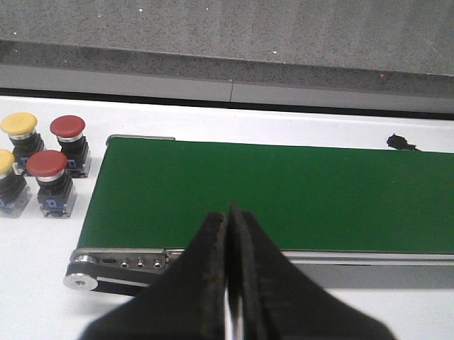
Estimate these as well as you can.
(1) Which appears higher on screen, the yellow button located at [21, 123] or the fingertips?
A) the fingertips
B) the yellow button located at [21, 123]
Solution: B
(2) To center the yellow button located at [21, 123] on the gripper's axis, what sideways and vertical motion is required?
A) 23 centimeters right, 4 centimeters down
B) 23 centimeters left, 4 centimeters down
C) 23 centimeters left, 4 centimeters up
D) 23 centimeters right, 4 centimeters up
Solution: B
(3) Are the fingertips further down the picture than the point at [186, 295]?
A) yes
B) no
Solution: B
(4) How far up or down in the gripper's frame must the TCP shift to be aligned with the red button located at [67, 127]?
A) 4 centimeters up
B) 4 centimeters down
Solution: B
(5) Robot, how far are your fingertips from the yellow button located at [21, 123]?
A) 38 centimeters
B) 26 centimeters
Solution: A
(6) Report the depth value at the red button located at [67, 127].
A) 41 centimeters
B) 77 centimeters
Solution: A
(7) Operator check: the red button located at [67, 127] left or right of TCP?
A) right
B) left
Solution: B
